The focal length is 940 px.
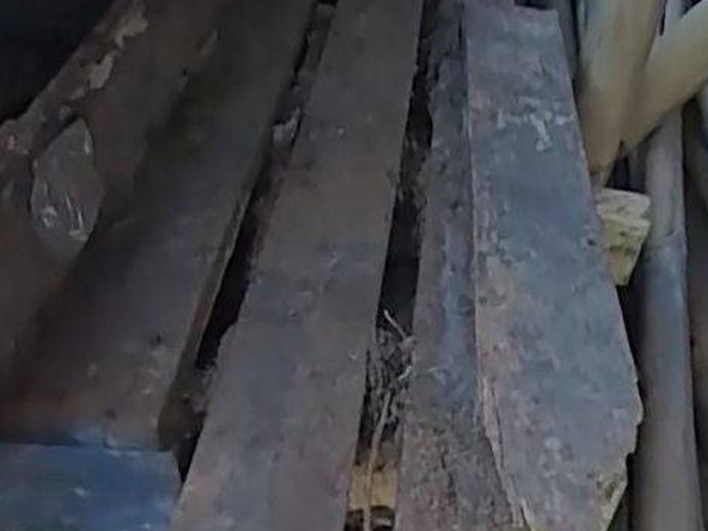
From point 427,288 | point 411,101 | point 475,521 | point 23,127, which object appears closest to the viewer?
point 475,521

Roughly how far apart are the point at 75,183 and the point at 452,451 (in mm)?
240

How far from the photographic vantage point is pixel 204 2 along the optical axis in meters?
0.780

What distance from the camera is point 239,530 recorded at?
17.23 inches

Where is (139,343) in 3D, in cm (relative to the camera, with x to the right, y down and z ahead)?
(-11.5, 4.1, 51.0)

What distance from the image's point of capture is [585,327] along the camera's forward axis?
1.712ft

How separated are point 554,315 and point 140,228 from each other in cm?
25.7

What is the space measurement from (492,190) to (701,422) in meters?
0.344

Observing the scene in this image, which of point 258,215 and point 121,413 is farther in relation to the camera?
point 258,215

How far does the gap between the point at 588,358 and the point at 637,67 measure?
0.447 metres

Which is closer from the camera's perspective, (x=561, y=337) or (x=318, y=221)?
(x=561, y=337)

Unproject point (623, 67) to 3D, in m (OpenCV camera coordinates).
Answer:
(0.251, -0.184, 0.855)

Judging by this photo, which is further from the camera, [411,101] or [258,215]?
[411,101]

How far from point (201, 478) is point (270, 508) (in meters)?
0.040

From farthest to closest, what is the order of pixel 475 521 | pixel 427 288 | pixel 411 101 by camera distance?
pixel 411 101 → pixel 427 288 → pixel 475 521

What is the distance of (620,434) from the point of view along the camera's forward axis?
1.550ft

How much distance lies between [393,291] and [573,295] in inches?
4.18

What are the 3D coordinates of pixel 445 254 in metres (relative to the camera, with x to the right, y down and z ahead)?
(0.058, -0.007, 0.595)

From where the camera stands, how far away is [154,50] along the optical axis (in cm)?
65.8

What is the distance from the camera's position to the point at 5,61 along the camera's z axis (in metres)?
0.646

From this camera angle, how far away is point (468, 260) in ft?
1.943

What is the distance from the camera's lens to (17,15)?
0.695 m

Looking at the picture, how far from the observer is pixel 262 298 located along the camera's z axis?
0.559 metres
